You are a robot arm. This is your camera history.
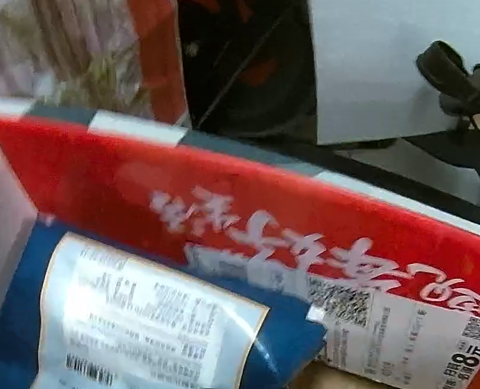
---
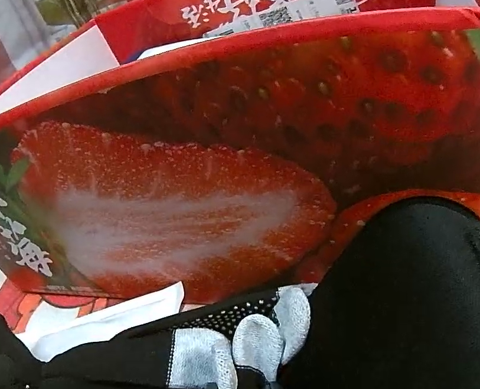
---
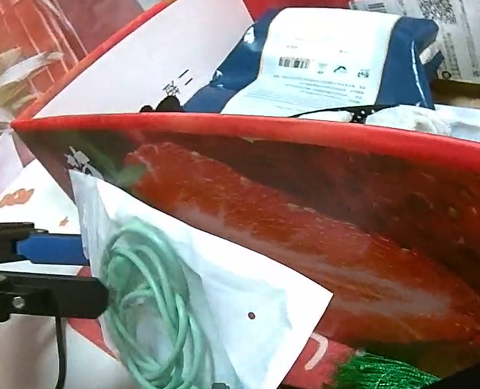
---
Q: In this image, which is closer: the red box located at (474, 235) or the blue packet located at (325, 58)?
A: The red box.
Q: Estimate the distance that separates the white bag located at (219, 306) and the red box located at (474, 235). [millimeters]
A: About 81mm.
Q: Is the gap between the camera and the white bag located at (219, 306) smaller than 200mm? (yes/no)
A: Yes.
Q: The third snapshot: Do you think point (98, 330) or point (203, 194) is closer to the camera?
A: Point (203, 194).
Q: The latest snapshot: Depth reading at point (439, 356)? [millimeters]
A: About 148mm.
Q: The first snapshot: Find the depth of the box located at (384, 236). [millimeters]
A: About 131mm.
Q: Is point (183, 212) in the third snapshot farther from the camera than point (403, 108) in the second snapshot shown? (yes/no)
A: Yes.
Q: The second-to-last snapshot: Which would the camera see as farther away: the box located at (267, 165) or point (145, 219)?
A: Point (145, 219).
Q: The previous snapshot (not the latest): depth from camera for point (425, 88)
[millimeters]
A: About 111mm.
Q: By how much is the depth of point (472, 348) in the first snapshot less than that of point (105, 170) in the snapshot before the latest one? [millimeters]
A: 30mm.
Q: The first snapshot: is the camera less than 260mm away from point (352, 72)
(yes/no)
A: No.
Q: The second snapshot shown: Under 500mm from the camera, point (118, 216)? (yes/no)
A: Yes.
